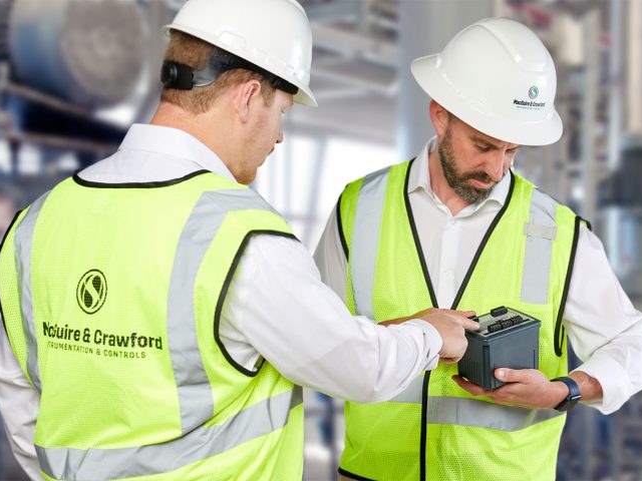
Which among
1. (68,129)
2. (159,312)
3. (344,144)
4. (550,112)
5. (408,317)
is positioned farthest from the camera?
(344,144)

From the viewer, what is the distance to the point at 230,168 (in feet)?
3.75

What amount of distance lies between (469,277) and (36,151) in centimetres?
173

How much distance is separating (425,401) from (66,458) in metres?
0.62

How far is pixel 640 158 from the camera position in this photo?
4.23m

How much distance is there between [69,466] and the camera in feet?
3.45

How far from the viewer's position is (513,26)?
152cm

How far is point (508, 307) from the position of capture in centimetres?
141

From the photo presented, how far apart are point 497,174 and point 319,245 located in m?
0.36

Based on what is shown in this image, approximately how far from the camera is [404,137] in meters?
2.51

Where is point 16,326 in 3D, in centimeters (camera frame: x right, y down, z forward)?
(-40, 11, 113)

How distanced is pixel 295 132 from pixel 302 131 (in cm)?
4

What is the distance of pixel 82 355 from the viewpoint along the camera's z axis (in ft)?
3.34

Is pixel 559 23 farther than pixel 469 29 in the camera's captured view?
Yes

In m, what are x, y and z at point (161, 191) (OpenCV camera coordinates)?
(-0.19, -0.06, 1.02)

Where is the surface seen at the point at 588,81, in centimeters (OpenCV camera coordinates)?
(145, -86, 461)

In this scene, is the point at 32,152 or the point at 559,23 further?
the point at 559,23

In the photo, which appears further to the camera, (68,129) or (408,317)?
(68,129)

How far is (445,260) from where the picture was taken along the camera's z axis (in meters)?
1.49

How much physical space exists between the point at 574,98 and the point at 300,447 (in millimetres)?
5686

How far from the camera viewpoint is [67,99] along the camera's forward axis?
2.62 m

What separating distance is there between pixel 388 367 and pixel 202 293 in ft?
0.81

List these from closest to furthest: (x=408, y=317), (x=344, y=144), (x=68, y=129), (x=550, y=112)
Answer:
(x=408, y=317)
(x=550, y=112)
(x=68, y=129)
(x=344, y=144)
